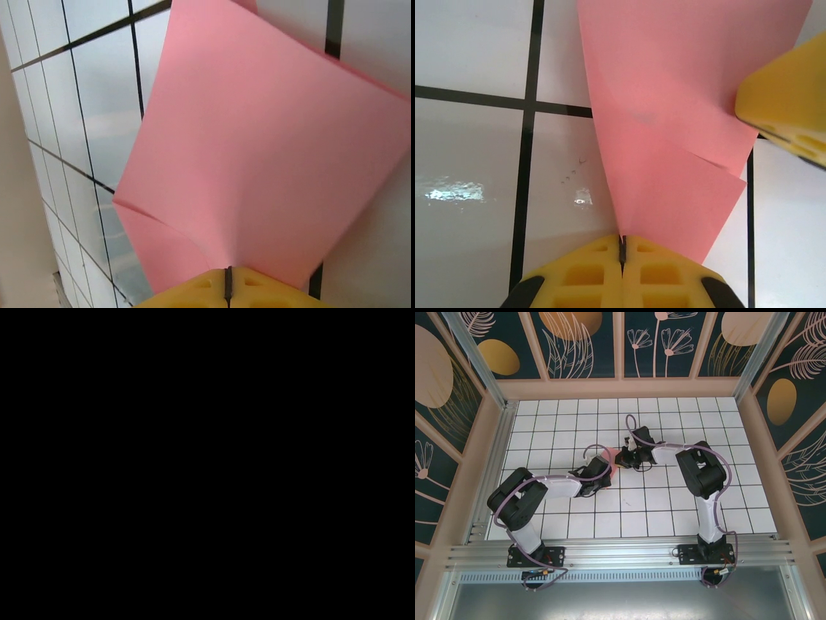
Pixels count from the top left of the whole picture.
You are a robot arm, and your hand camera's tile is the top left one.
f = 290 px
Compute the lateral displacement of the sheet at <267, 160> from the center of the fingertips.
Right by 1.0 centimeters.
by how far is the sheet at <267, 160> above or below the gripper axis in the wrist cam image
A) up by 4.2 centimeters B) down by 4.2 centimeters
A
So how far away from us is the sheet at <267, 160> in this picture?
A) 7.8 centimeters B) 3.9 centimeters
A
